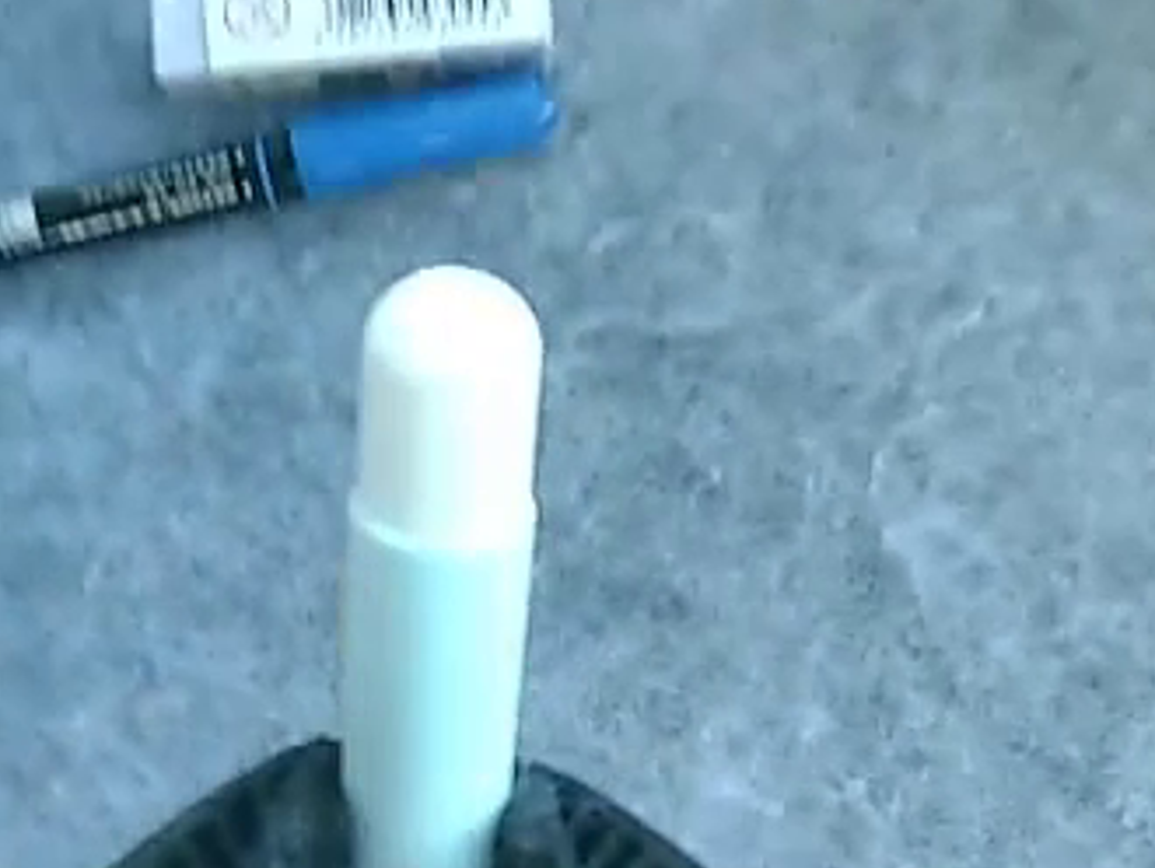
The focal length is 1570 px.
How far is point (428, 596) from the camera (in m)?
0.107
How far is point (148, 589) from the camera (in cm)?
24.8
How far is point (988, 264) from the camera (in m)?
0.248
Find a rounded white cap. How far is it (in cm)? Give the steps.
Pixel: (456, 351)
Opposite edges: (442, 544), (457, 268)
Apparent span = sqrt((457 - 442)^2 + (544 - 268)^2) = 276 px
True span: about 1.8 cm
Distance from the camera = focal length * true span / apparent span = 1570 * 1.8 / 276 = 10.2 cm
